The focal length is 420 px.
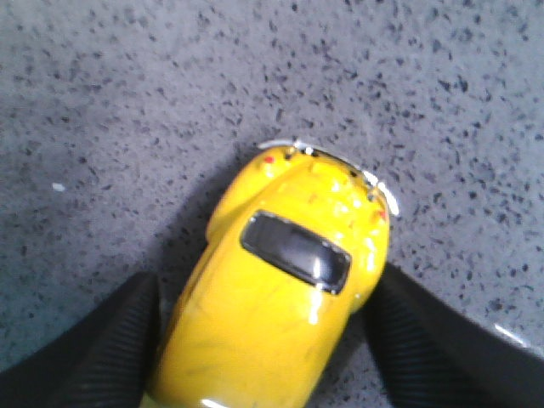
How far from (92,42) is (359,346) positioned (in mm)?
129

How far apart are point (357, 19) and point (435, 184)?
0.175 ft

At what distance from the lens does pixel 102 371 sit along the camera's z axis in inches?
3.09

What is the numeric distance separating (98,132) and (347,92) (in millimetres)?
79

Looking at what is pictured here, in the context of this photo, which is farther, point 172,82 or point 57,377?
point 172,82

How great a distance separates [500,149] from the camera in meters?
0.121

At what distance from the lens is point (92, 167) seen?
13.6 centimetres

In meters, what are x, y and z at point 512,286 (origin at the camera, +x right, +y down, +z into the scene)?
(0.072, 0.030, 0.126)

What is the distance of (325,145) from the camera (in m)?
0.126

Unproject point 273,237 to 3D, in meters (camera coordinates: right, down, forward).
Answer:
(0.000, 0.012, 0.096)

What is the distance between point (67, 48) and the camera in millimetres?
133

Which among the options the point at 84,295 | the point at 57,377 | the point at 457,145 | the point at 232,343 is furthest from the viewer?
the point at 84,295

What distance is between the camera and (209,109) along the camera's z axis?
12.9 centimetres

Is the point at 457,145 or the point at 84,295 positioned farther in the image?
the point at 84,295

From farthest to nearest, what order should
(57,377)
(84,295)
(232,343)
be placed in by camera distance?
(84,295)
(232,343)
(57,377)

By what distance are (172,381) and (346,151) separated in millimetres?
77

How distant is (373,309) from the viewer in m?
0.109

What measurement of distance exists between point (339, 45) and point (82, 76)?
8.1 centimetres

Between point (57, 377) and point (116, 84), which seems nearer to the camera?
point (57, 377)

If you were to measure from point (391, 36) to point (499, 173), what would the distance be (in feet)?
0.166

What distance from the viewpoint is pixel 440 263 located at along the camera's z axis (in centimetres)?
12.7

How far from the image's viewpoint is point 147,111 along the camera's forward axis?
131 millimetres

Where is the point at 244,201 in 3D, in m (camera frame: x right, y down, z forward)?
(-0.007, 0.004, 0.104)
